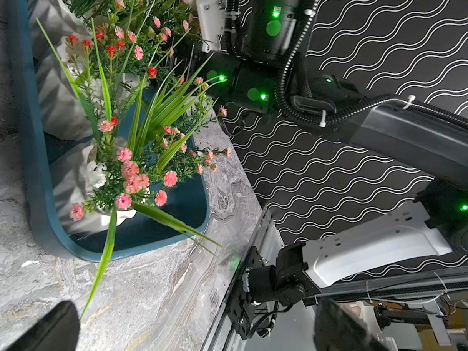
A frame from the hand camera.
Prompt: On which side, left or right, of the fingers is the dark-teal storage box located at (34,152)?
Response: left

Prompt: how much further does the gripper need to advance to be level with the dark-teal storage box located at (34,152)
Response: 0.143 meters

